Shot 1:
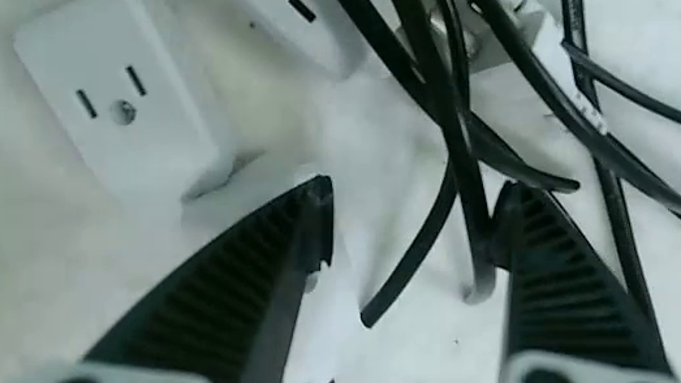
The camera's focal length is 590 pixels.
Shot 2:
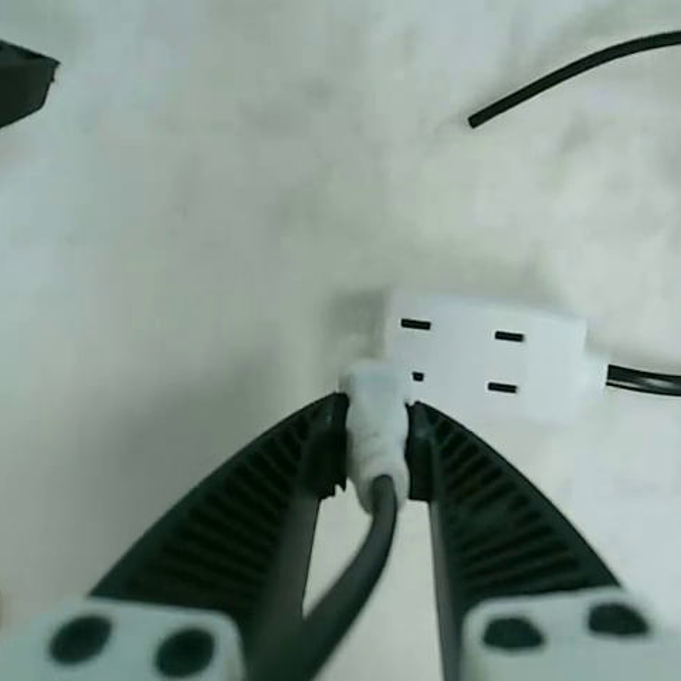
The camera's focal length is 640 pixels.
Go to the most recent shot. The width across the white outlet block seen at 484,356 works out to 1.3 inches.
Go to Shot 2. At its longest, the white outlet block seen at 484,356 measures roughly 2.3 inches.
